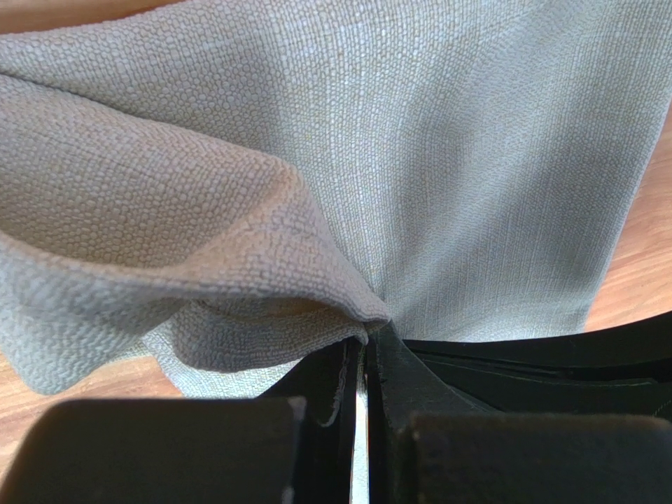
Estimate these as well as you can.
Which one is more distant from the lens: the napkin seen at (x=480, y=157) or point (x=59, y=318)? That would be the napkin seen at (x=480, y=157).
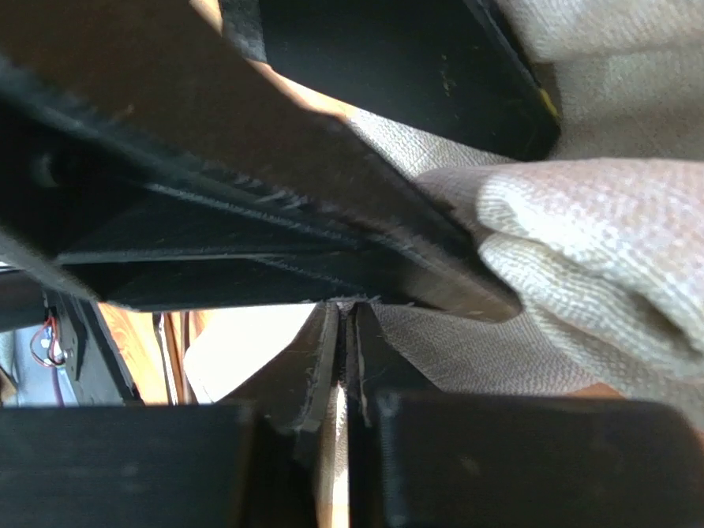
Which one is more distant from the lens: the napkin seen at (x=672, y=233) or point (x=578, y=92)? That would be point (x=578, y=92).
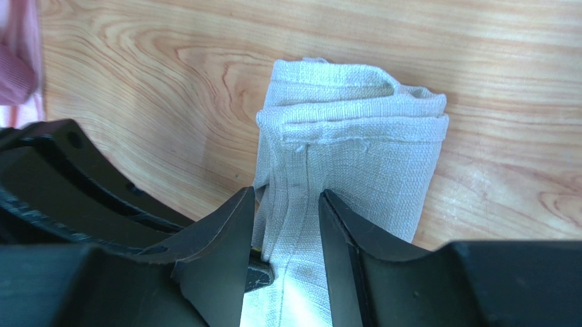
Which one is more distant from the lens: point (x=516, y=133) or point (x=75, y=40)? That would be point (x=75, y=40).
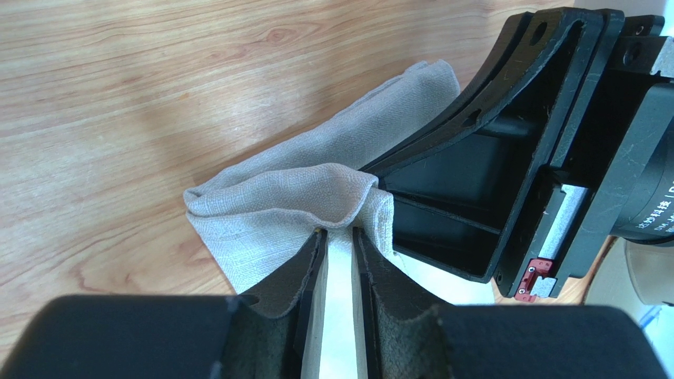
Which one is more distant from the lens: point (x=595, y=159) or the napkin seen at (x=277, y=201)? That would be the napkin seen at (x=277, y=201).
